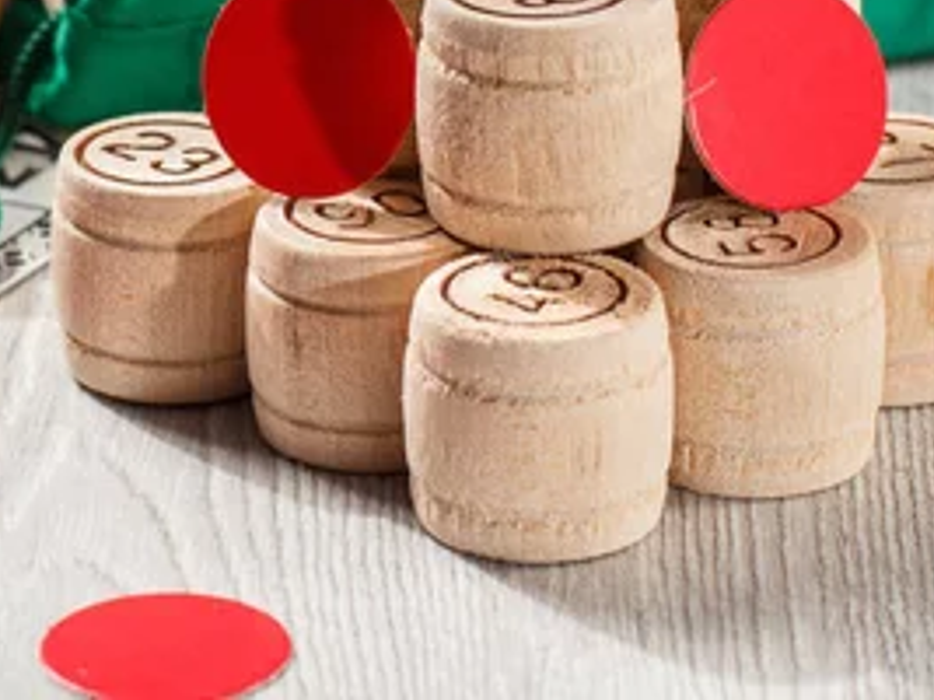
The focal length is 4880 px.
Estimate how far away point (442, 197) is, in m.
0.46
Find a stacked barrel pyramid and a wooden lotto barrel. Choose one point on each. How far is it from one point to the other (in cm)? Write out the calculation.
Stacked barrel pyramid: at (557, 75), depth ≈ 44.3 cm
Wooden lotto barrel: at (536, 407), depth ≈ 43.9 cm
Gap across the image ≈ 3.0 cm
Depth gap = 44.3 - 43.9 = 0.4 cm
Distance = √(gap across the image² + depth gap²) = √(3.0² + 0.4²) = 3.0 cm
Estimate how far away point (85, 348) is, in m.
0.48
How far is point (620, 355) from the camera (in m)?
0.44
